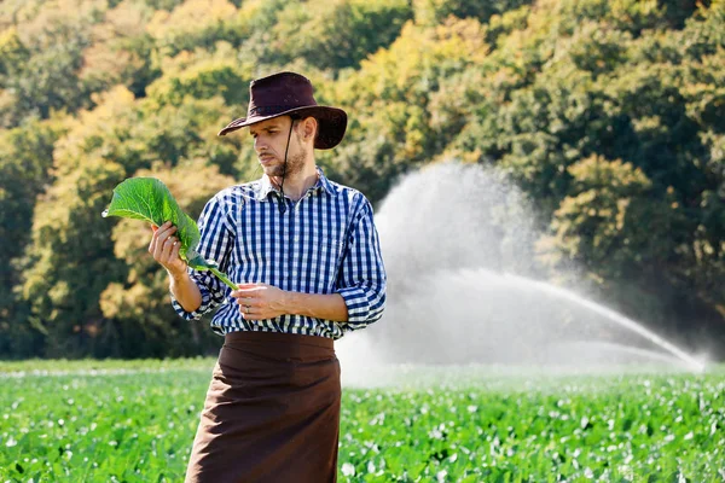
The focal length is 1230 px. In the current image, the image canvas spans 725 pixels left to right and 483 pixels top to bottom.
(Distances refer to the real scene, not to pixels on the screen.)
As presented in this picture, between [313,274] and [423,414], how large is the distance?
7217 mm

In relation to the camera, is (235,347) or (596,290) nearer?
(235,347)

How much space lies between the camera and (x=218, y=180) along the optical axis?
43.6m

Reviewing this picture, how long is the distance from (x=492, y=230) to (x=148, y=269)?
13.1 meters

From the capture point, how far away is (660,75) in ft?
116

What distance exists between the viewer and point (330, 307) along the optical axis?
3.62m

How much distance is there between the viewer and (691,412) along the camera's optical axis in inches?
409

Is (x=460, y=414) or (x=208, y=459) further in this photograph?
(x=460, y=414)

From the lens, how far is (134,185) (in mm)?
3449

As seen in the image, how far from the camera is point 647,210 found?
33688 millimetres

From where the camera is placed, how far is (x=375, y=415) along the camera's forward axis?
36.3 ft

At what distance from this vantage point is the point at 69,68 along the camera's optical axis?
6950 cm

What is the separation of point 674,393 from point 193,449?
1041cm

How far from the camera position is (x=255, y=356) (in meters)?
3.65

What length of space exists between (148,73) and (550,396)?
199 ft

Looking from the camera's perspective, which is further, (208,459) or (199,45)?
(199,45)

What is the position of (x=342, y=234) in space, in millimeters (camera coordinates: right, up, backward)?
(-62, 21, -3811)

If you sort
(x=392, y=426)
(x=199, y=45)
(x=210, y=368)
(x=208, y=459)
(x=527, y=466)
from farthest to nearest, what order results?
(x=199, y=45), (x=210, y=368), (x=392, y=426), (x=527, y=466), (x=208, y=459)

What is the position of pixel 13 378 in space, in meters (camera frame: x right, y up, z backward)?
(-7.25, -2.85, -25.50)

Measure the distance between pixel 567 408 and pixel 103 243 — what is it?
3749 cm

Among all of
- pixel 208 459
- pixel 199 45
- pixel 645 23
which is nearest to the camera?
pixel 208 459

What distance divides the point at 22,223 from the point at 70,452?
1827 inches

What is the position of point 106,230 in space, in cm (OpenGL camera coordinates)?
(-973, 44, -4666)
